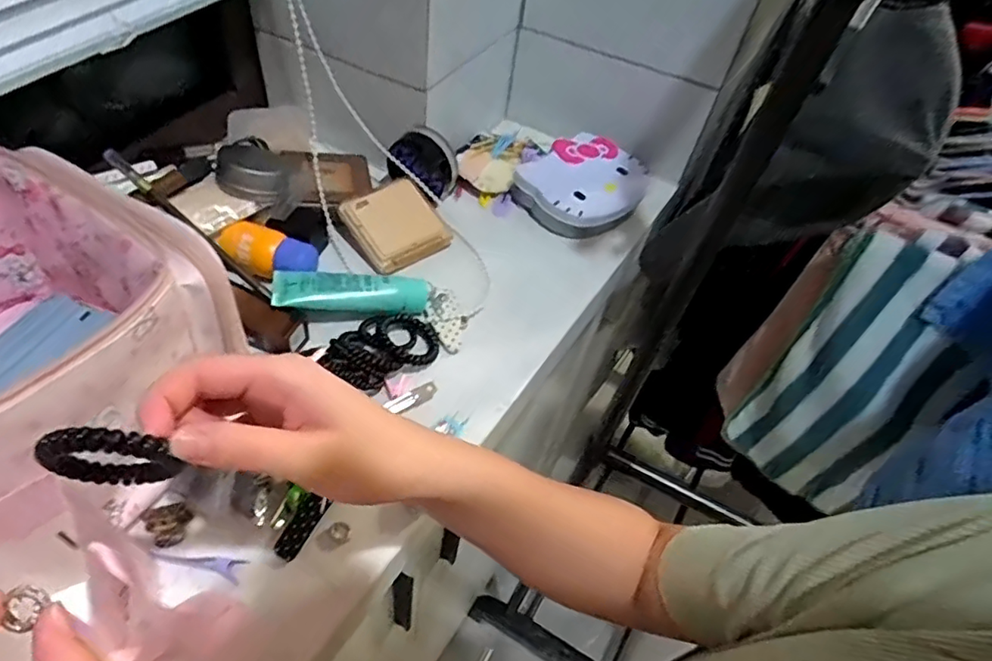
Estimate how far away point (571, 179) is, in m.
0.54
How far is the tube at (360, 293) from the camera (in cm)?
45.8
